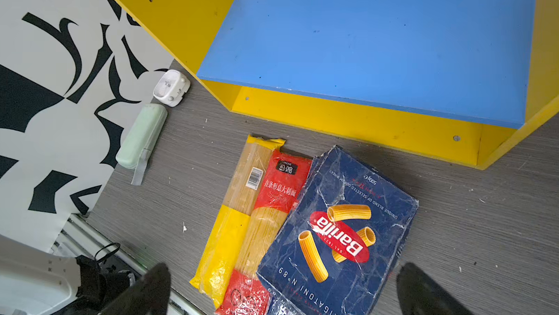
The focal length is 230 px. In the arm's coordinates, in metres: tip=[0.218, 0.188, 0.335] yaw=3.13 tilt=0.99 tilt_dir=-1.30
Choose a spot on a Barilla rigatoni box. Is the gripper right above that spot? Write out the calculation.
Barilla rigatoni box: at (332, 256)
Spot straight below the gripper: (358, 267)
Offset right in the image ≈ -0.031 m
Offset up in the image ≈ 0.012 m
Image right, in the arm's axes = (cos(yaw), sin(yaw)) = (cos(3.13), sin(3.13)) = (-1.000, 0.012)
Image up, in the arm's axes = (-sin(yaw), cos(yaw)) = (-0.012, -1.000)
Move = offset right * image right + offset up * image up = -0.031 * (-1.000, 0.012) + 0.012 * (-0.012, -1.000) = (0.031, -0.012) m
Goal = tip + move = (0.218, 0.188) + (0.031, -0.012) = (0.249, 0.176) m
Length of the move = sqrt(0.031^2 + (-0.012)^2) = 0.033 m
Lined up (within 0.02 m)? 0.033 >= 0.02, so no
